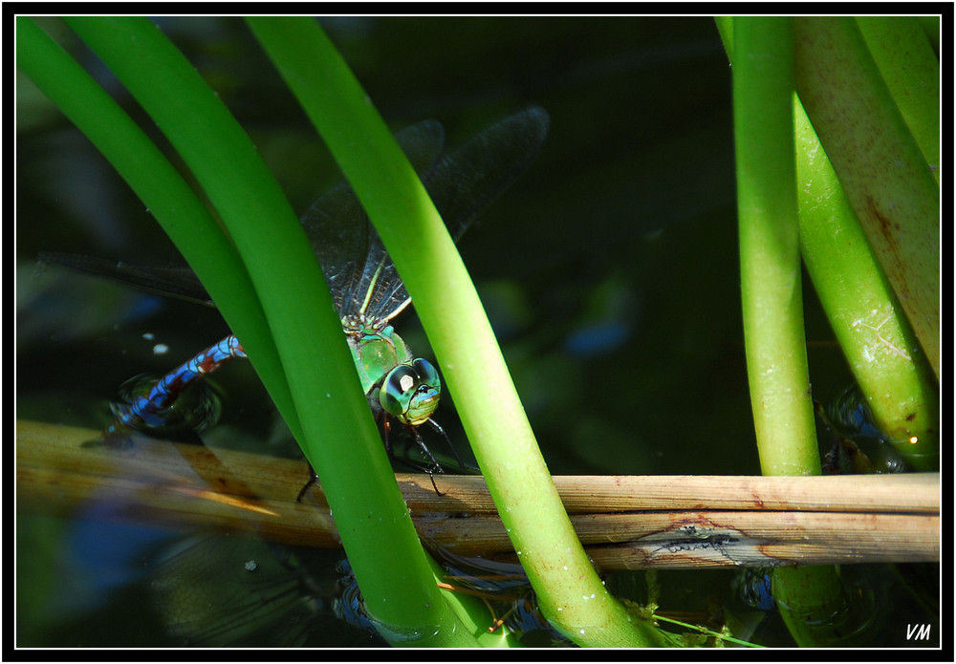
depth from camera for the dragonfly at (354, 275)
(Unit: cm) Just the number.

11.4

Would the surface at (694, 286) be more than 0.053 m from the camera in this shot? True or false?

true

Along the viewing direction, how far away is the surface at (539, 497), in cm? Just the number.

5.6

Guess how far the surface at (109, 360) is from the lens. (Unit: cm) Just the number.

9.7

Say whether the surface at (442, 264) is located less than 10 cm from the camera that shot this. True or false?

true

